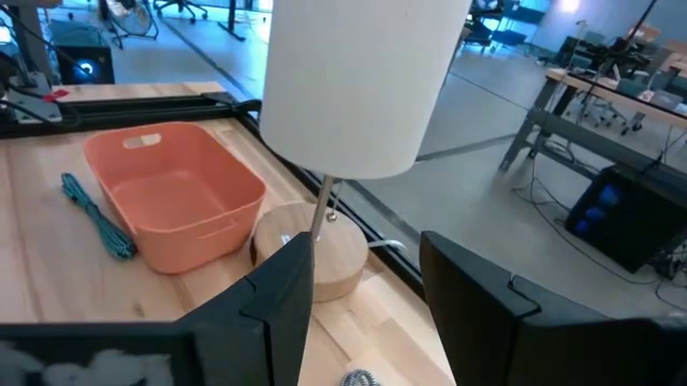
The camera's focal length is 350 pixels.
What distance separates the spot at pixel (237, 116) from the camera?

0.70 m

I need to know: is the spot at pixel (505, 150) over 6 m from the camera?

No

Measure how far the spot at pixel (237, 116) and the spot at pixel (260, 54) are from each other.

3.48 m

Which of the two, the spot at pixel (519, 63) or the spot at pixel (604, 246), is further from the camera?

The spot at pixel (519, 63)

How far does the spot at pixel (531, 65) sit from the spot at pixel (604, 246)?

3.36 m

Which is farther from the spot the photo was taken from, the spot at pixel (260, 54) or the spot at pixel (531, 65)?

The spot at pixel (531, 65)

